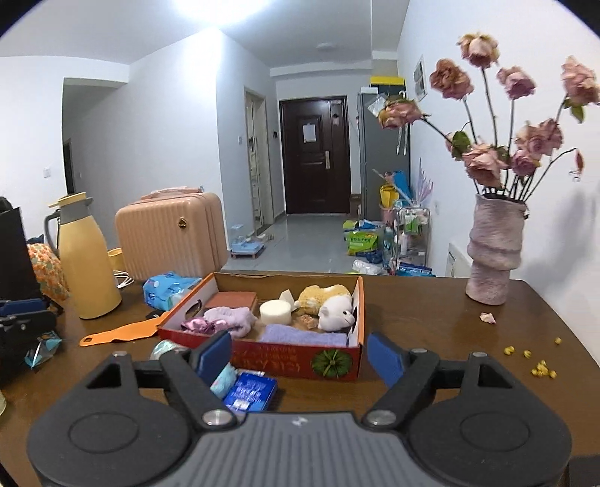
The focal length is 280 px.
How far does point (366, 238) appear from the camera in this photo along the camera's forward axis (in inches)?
110.27

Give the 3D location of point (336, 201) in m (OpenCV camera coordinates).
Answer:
(0.620, -1.205, 4.744)

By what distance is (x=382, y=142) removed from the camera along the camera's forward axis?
267.4 cm

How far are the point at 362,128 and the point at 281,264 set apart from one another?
170.8cm

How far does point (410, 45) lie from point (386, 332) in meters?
2.691

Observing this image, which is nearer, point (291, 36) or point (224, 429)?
point (224, 429)

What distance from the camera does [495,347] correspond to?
395mm

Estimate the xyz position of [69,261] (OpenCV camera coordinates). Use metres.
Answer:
(-0.557, -0.021, 0.501)

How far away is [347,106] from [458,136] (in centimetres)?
446.3

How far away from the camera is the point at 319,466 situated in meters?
0.042

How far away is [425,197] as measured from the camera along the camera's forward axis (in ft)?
6.620

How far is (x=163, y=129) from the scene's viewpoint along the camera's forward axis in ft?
8.534

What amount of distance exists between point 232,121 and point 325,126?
201.4cm

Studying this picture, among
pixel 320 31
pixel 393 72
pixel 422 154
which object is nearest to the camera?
pixel 422 154

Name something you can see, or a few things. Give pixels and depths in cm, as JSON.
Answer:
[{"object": "white sponge", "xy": [276, 313], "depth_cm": 51.0}, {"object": "blue packet", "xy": [251, 392], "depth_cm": 33.7}, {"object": "yellow-and-white plush", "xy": [311, 300], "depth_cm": 52.6}, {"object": "lilac cloth", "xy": [300, 335], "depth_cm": 43.9}, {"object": "pink satin scrunchie", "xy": [197, 325], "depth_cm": 45.2}, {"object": "lilac headband", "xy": [233, 317], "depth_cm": 48.3}]

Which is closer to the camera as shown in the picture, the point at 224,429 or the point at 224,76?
the point at 224,429

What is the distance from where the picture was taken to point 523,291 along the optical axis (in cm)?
55.5

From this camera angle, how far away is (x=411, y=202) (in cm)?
213.8
